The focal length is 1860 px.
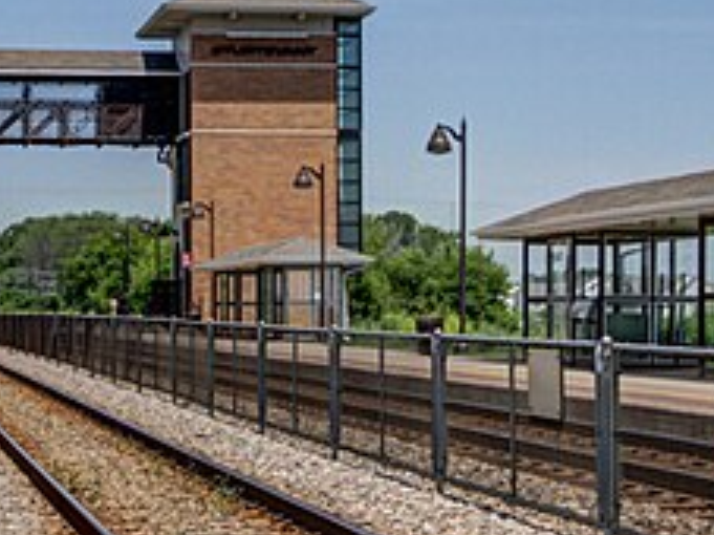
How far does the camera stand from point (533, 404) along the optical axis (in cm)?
1415

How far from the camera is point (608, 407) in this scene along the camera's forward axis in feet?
42.0

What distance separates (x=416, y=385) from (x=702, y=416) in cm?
536

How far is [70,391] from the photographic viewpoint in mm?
34680

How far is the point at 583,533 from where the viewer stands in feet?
44.6

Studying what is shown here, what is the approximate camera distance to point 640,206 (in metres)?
36.0

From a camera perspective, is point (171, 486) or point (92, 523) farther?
point (171, 486)

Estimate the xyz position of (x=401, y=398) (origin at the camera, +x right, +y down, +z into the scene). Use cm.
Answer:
(41, 122, 1756)

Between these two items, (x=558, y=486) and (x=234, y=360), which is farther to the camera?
(x=234, y=360)

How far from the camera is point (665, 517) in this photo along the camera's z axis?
12.3 m

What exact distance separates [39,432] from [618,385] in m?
13.1

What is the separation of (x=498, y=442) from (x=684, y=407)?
10.2ft

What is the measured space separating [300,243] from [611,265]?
21.2 meters

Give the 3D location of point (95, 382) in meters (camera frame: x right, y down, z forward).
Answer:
(-5.45, 2.40, 38.66)

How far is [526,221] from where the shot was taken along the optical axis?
145ft

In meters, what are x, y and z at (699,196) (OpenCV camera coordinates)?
(6.02, -1.25, 33.54)

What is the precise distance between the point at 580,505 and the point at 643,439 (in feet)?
3.57

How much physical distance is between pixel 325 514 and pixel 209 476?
4130mm

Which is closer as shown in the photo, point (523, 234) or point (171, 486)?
point (171, 486)

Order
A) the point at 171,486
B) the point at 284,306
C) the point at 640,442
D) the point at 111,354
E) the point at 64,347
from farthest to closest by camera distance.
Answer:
the point at 284,306 → the point at 64,347 → the point at 111,354 → the point at 171,486 → the point at 640,442

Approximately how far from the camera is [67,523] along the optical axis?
14.2 m

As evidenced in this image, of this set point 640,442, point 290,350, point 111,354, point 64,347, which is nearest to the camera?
point 640,442

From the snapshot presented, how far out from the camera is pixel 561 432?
13716 mm
